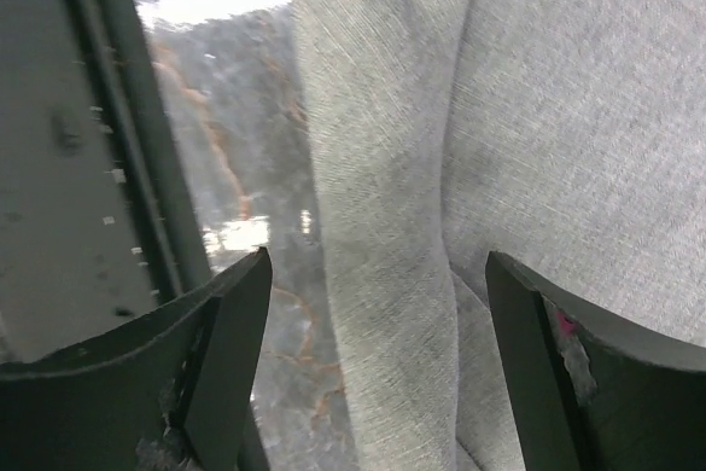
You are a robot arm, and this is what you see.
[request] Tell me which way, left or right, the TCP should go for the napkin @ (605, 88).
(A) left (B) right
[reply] (B) right
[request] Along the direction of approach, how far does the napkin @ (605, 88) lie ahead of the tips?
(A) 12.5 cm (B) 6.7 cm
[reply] (B) 6.7 cm
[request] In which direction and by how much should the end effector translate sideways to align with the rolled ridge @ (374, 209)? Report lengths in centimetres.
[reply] 0.1 cm left
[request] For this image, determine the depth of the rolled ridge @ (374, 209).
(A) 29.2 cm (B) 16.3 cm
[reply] (B) 16.3 cm
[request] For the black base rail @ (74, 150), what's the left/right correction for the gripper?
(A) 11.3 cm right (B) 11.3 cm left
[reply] (B) 11.3 cm left
